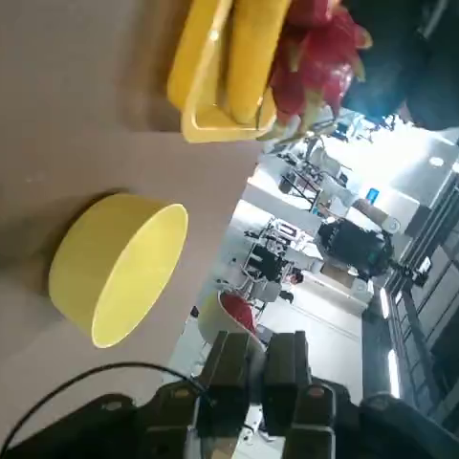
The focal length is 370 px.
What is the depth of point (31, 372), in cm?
28.4
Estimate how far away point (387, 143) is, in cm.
624.7
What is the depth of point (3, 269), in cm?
20.7
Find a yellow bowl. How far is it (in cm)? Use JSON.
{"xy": [117, 255], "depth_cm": 22.4}
